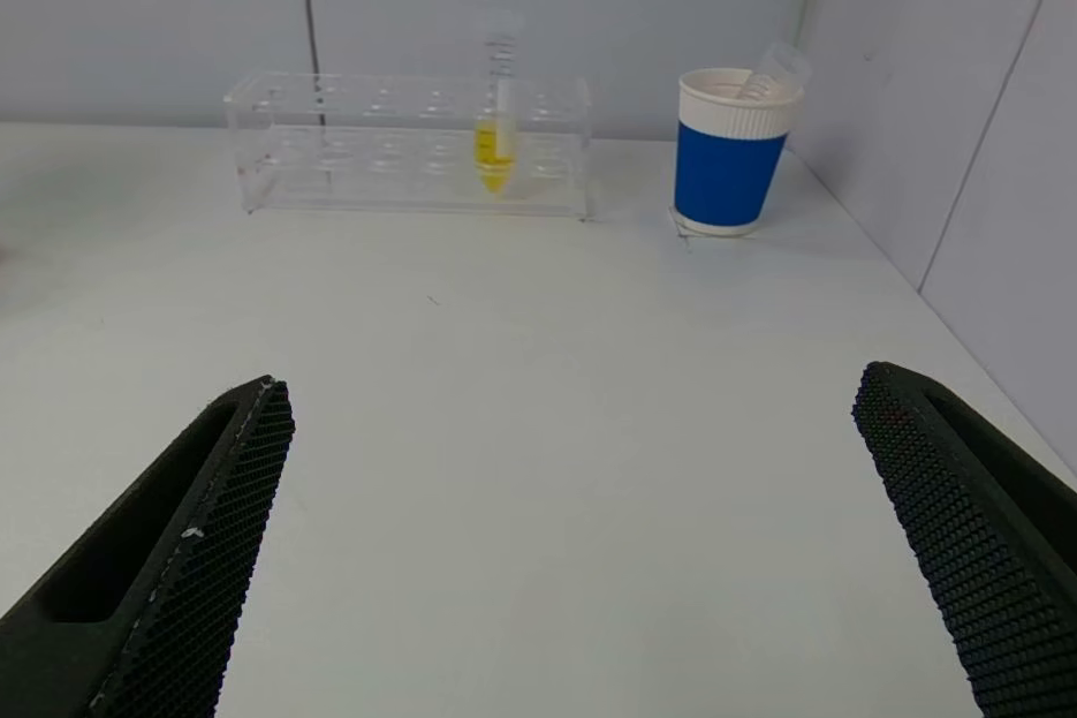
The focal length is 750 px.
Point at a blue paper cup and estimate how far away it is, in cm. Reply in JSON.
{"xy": [733, 128], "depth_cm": 45.3}
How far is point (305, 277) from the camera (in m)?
0.44
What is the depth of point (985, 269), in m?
0.39
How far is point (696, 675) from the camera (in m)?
0.24
